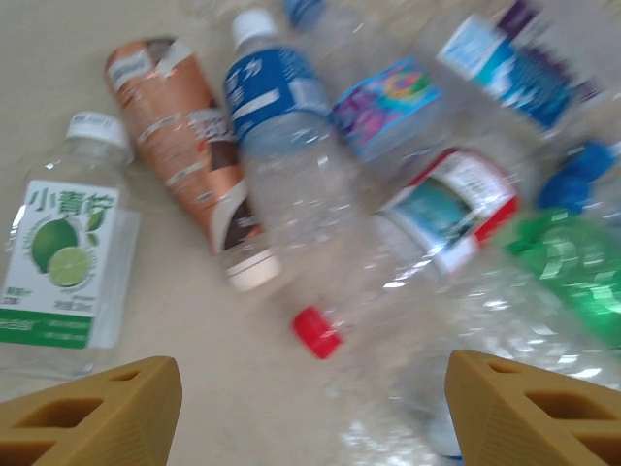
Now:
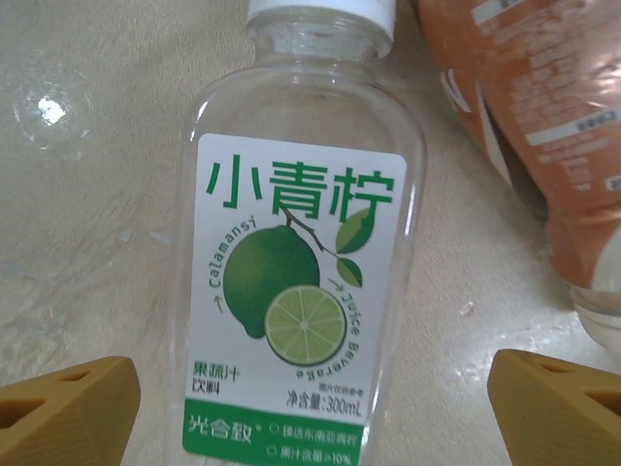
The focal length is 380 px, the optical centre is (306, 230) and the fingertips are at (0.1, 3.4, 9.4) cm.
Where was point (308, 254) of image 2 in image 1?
[73, 232]
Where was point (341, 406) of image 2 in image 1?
[83, 307]
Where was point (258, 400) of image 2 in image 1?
[39, 306]
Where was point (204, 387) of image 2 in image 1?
[11, 301]
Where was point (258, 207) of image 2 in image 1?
[52, 210]
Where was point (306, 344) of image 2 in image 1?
[68, 275]
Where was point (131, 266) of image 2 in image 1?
out of view
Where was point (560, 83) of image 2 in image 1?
[165, 161]
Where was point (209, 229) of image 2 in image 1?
[28, 220]
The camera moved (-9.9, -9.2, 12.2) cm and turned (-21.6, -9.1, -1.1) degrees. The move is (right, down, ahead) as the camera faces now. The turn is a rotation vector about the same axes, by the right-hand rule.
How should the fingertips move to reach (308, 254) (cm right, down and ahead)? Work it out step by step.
In image 1: (73, 232)
Lens distortion: small
Corrected for the turn = (73, 232) rotated by (21.6, 9.1, 1.1) degrees = (138, 84)
Parallax in x = 138 − 308 = -170 px
Pixels from centre = 138 − 306 = -168 px
Depth = (focal length × move right − pixels from centre × move ahead) / parallax = (380 × (-9.9) − (-168) × 12.2) / (-170) = (-3762 − (-2049.6)) / (-170) = -1712.4 / (-170) = 10.1 cm
Right of the camera = (x − centre x) × depth / focal length = (308 − 306) × 10.1 / 380 = 0.1 cm
Down from the camera = (y − centre y) × depth / focal length = (254 − 230) × 10.1 / 380 = 0.6 cm
From the fingertips = (right, down, depth) − fingertips = (0.1, 0.6, 10.1) − (0.1, 3.4, 9.4) = (0.0, -2.8, 0.7) cm
Between the fingers? no
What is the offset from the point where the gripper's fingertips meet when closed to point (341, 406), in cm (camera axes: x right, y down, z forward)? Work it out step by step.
In image 1: (83, 307)
Lens distortion: small
Corrected for the turn = (83, 307) rotated by (21.6, 9.1, 1.1) degrees = (159, 158)
Parallax in y = 158 − 406 = -248 px
Pixels from centre = 158 − 230 = -72 px
Depth = (focal length × move down − pixels from centre × move ahead) / parallax = (380 × (-9.2) − (-72) × 12.2) / (-248) = (-3496 − (-878.4)) / (-248) = -2617.6 / (-248) = 10.6 cm
Right of the camera = (x − centre x) × depth / focal length = (341 − 306) × 10.6 / 380 = 1.0 cm
Down from the camera = (y − centre y) × depth / focal length = (406 − 230) × 10.6 / 380 = 4.9 cm
From the fingertips = (right, down, depth) − fingertips = (1.0, 4.9, 10.6) − (0.1, 3.4, 9.4) = (0.9, 1.5, 1.2) cm
Between the fingers? no
